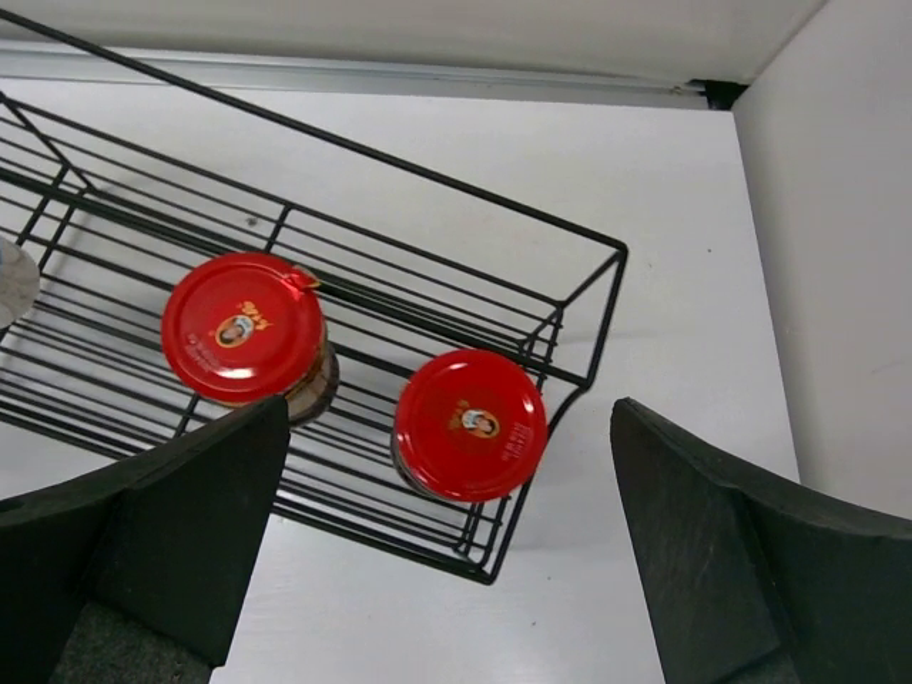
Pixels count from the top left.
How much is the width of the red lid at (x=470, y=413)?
65 millimetres
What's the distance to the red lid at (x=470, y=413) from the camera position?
241 millimetres
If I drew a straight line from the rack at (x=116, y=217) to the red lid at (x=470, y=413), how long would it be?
202 millimetres
